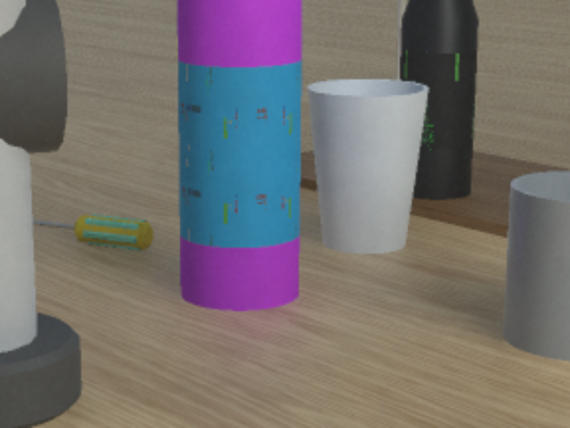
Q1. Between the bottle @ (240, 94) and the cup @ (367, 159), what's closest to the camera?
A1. the bottle

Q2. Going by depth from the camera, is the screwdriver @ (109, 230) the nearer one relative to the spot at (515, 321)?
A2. nope

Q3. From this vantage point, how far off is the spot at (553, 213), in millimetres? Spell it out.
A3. eight hundred ten millimetres

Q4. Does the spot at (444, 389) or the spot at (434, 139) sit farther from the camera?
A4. the spot at (434, 139)

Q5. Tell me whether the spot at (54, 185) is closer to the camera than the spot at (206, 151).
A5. nope

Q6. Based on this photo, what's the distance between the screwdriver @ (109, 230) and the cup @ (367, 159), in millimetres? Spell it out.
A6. one hundred ninety millimetres

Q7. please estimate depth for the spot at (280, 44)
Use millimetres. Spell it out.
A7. eight hundred eighty-one millimetres

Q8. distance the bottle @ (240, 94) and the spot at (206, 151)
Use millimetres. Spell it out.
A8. forty-one millimetres

